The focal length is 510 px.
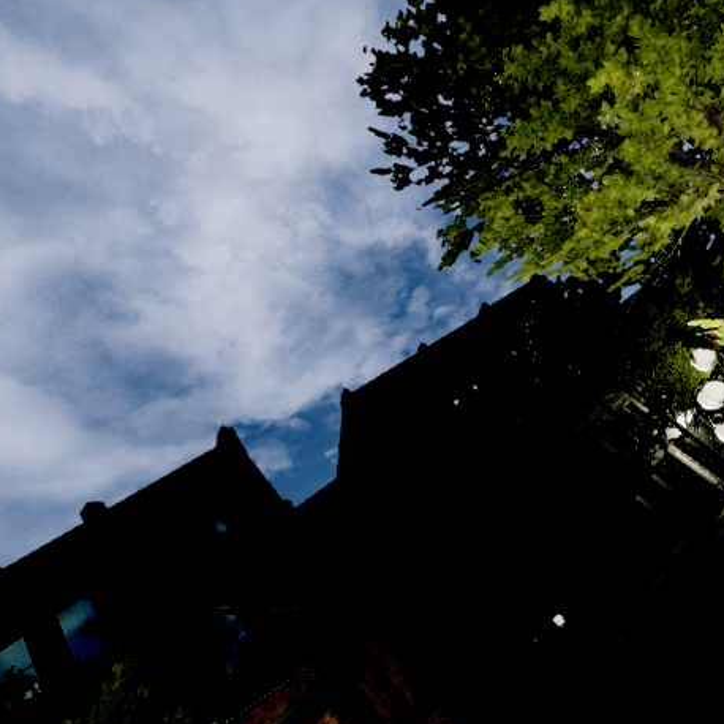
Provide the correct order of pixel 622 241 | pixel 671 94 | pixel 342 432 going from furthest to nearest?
pixel 342 432, pixel 622 241, pixel 671 94

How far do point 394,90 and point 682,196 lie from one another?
495 centimetres

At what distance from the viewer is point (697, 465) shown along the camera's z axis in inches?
888

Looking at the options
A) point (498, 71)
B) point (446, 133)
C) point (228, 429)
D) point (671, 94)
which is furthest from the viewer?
point (228, 429)

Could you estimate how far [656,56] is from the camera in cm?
490

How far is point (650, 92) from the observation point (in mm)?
5061

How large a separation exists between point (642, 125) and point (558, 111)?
111 centimetres

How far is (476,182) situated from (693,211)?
3917mm

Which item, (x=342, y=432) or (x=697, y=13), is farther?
(x=342, y=432)

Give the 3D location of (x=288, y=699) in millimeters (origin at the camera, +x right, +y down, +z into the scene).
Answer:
(-2023, 9683, 16021)

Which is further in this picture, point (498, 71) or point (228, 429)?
point (228, 429)

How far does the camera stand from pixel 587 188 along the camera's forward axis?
20.2 feet

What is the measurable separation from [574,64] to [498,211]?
1.90 m

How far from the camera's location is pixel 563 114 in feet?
19.3

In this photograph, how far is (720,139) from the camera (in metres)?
5.20

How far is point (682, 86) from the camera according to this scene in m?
5.00

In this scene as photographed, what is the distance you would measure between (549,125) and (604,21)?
122 centimetres

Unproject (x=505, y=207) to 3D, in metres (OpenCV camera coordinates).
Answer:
(1.92, -2.07, 6.40)

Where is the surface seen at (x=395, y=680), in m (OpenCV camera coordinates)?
(1.14, 9.42, 16.25)

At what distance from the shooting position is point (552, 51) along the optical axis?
5.46 metres

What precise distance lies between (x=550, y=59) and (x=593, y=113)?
0.84 meters

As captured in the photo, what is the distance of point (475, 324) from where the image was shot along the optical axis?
90.7ft

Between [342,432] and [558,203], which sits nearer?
[558,203]
